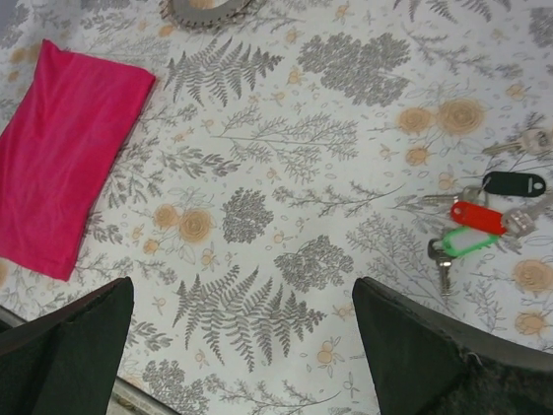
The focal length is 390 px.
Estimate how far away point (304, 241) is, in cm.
38.5
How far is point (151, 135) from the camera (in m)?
0.483
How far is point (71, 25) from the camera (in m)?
0.594
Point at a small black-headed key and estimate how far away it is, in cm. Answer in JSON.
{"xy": [504, 183], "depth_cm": 33.6}
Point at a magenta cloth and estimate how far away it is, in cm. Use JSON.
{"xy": [33, 194], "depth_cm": 49.6}
